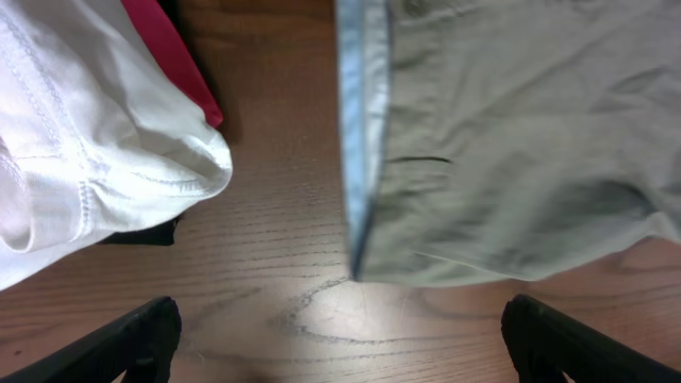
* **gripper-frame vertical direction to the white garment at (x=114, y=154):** up
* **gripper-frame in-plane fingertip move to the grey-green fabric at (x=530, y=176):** 16.0cm to the right, 4.4cm down
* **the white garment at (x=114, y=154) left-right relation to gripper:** left
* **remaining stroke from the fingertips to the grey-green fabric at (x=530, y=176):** 19.7cm
